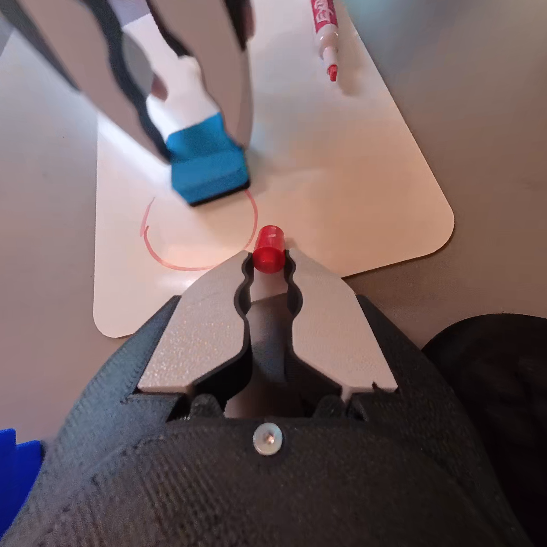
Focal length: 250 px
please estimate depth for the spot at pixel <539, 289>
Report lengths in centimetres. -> 11.9
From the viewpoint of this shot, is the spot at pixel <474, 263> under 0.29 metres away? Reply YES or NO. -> YES
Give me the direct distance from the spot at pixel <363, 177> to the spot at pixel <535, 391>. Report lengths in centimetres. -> 12.7
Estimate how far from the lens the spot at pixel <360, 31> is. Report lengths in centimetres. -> 18.5
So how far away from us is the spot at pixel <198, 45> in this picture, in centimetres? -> 10.8
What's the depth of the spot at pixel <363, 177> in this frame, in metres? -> 0.153
